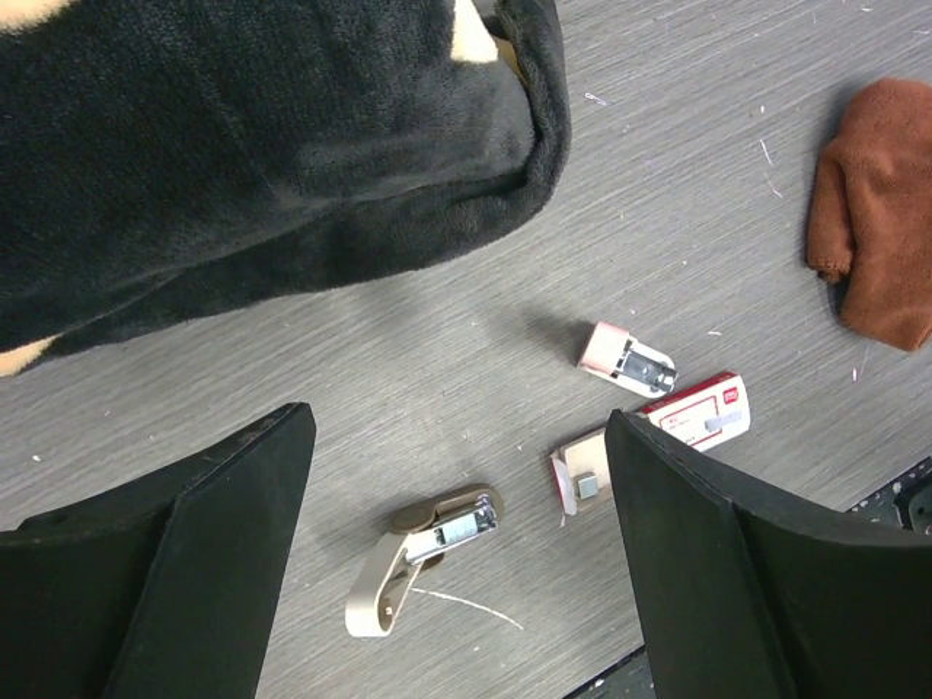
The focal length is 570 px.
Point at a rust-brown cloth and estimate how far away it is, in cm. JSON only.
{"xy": [871, 200], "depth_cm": 33.6}
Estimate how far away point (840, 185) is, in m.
0.345
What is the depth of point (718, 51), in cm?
32.7
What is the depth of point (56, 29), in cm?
11.8
